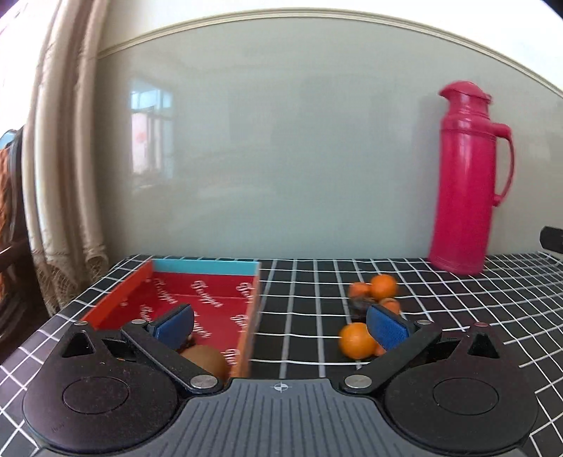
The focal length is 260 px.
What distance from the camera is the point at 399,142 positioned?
1.596 ft

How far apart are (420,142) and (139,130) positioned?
63.9 cm

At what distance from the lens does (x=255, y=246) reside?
0.57 metres

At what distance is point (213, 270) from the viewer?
1.209ft

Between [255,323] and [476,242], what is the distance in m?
0.45

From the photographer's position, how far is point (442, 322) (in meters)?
0.30

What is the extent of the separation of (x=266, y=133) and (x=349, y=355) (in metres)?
0.44

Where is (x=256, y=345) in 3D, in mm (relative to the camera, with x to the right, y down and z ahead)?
(-28, 117, 282)

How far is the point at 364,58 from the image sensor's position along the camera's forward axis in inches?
17.23

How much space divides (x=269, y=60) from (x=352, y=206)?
0.36 metres

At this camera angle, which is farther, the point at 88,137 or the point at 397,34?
the point at 88,137

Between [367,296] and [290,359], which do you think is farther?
[367,296]

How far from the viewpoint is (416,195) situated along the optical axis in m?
0.52

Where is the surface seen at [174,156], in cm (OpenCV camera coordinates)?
(-23.6, -19.0, 52.8)

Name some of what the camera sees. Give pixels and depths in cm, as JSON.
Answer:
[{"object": "bench", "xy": [299, 316], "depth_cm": 33.9}, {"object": "dark fruit", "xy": [360, 304], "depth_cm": 31.6}, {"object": "brown kiwi", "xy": [206, 360], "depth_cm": 19.2}, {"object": "tall pink thermos", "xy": [465, 182], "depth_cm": 39.9}, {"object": "shallow red tray", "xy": [141, 284], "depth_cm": 33.0}]

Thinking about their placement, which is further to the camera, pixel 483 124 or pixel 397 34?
pixel 397 34

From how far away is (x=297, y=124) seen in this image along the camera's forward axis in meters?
0.49

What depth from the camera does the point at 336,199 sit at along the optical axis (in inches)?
20.97
